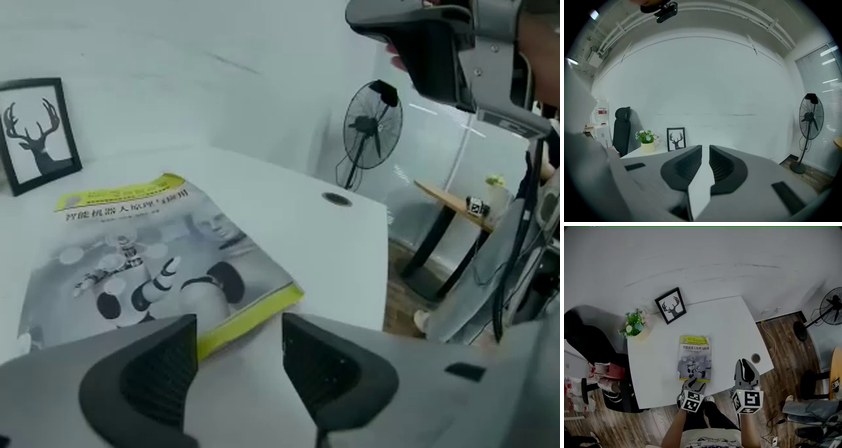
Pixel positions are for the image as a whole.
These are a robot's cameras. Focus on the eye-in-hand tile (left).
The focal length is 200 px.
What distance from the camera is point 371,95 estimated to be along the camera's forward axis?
148.6cm

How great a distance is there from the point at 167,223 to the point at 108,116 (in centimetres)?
39.4

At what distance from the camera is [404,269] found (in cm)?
171.7

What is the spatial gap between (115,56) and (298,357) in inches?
23.55

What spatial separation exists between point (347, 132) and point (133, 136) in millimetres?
1574

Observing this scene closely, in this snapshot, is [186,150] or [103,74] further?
[186,150]

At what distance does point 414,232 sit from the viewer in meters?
2.141

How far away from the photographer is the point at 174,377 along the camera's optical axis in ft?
0.200

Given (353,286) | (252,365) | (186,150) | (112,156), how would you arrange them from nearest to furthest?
1. (252,365)
2. (353,286)
3. (112,156)
4. (186,150)

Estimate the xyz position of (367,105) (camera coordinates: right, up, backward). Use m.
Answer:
(0.798, 1.017, -1.546)

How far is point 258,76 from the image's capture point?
729mm

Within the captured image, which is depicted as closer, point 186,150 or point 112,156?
point 112,156

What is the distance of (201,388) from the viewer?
0.092 m

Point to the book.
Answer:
(145, 266)

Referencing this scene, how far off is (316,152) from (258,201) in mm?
1767

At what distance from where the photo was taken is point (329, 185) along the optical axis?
507 mm

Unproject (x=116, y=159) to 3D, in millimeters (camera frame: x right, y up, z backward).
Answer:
(-378, 156, -351)

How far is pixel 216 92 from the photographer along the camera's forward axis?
57.8 centimetres
